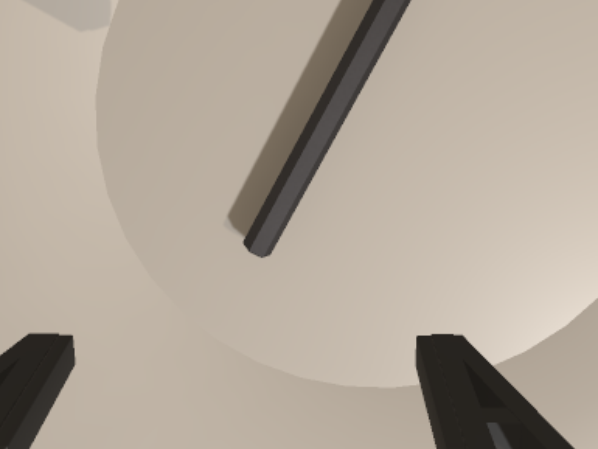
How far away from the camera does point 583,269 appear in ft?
0.623

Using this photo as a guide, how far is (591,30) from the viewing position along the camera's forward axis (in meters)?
0.169

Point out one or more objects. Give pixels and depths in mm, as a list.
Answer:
- plate (468, 185): 182 mm

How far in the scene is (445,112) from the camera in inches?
6.90

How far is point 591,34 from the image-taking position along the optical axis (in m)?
0.169

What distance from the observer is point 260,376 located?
19.9cm

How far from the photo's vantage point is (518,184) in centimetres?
18.2

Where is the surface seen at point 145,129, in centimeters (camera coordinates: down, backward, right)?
(-2.1, -17.6, -3.4)

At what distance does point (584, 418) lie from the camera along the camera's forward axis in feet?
0.648

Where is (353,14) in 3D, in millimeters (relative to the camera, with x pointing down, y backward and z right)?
(-44, -167, 12)

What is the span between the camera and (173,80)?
0.172 meters
